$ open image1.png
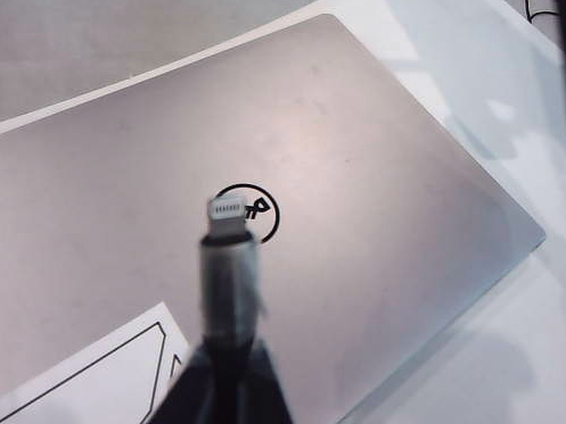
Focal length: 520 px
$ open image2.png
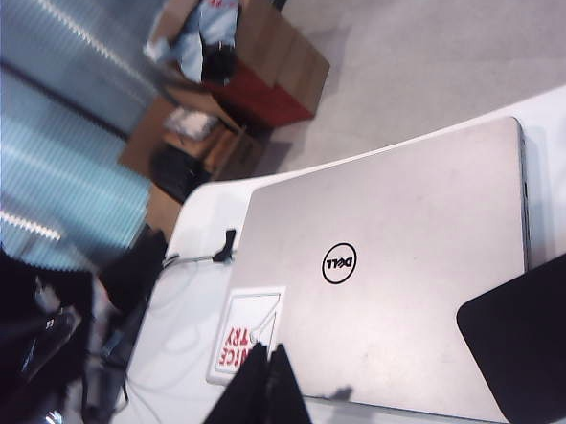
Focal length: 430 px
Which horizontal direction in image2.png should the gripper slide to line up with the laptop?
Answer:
Right.
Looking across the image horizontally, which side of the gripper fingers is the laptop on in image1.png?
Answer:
Left.
